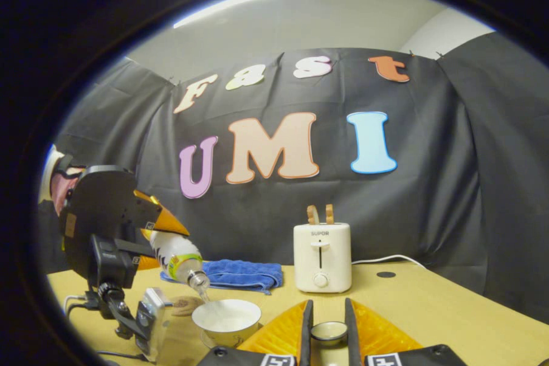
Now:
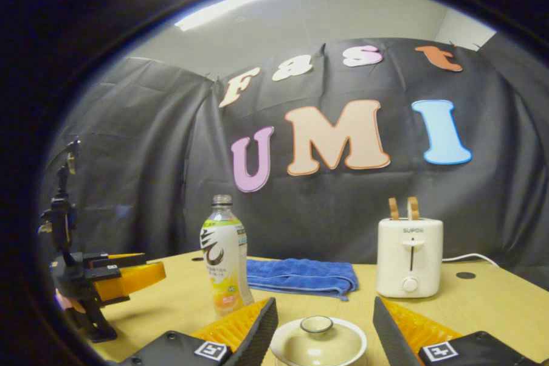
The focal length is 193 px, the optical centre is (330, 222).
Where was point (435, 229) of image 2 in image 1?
[340, 232]
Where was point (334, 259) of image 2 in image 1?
[268, 261]
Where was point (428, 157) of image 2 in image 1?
[354, 166]
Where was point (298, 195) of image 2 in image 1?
[236, 202]
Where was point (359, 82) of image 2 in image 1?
[302, 95]
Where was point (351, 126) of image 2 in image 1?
[287, 137]
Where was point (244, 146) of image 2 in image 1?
[191, 153]
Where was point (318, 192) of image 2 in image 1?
[253, 199]
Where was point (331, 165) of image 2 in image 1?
[265, 174]
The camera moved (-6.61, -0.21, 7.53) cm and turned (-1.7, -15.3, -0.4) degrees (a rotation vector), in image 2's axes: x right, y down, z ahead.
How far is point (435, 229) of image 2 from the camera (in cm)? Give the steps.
Same point in image 1: (340, 232)
Lens distortion: too large to triangulate
Depth by eye ≈ 33.4 cm
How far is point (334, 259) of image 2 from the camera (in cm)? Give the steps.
Same point in image 1: (268, 261)
Lens distortion: too large to triangulate
Depth by eye ≈ 75.3 cm
